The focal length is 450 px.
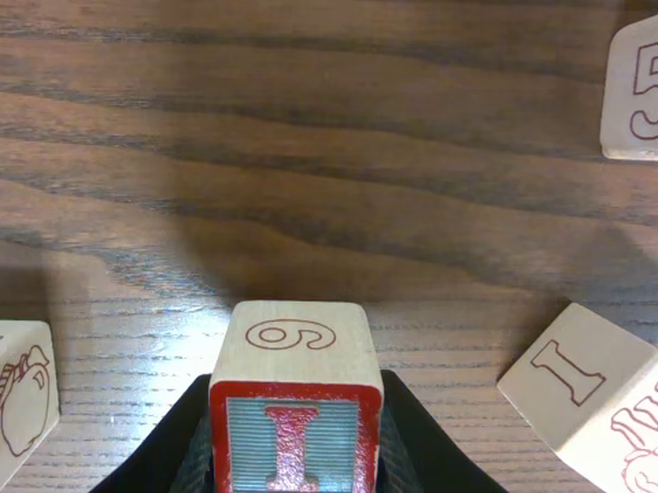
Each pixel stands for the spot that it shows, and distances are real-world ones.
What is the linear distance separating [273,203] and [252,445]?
0.06 meters

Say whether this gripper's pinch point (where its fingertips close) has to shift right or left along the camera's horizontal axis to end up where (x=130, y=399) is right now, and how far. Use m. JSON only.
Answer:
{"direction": "left", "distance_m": 0.046}

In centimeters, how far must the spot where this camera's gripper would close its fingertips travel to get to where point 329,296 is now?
3.2

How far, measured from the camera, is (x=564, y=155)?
0.376 ft

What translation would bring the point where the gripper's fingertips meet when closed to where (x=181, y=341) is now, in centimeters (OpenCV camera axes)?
(-3.0, -0.9, 2.1)

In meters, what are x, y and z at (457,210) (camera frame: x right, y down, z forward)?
(0.032, -0.009, 0.115)

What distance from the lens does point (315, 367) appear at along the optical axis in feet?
0.26

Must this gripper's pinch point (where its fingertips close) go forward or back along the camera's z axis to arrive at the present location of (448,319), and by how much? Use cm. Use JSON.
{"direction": "forward", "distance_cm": 2.7}

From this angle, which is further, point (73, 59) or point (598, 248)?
point (598, 248)

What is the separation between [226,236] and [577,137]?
90 millimetres

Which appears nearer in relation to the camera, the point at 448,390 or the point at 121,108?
the point at 121,108

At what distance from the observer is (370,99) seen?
0.351ft

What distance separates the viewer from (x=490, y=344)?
124 mm

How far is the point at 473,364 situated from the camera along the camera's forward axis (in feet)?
0.41

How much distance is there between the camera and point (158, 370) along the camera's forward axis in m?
0.12

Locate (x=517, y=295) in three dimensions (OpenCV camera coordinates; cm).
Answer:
(4.9, 1.3, 12.2)

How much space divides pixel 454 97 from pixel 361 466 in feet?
0.27

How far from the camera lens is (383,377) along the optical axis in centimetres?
8.5

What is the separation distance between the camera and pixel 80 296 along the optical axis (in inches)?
4.35

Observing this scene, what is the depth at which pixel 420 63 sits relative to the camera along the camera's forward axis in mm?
106

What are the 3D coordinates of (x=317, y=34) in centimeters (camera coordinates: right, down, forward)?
(-0.3, -4.9, 10.3)

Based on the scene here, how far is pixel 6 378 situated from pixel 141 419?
0.127ft

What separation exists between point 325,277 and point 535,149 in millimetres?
60

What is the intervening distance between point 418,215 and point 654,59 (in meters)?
0.06

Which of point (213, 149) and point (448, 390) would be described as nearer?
point (213, 149)
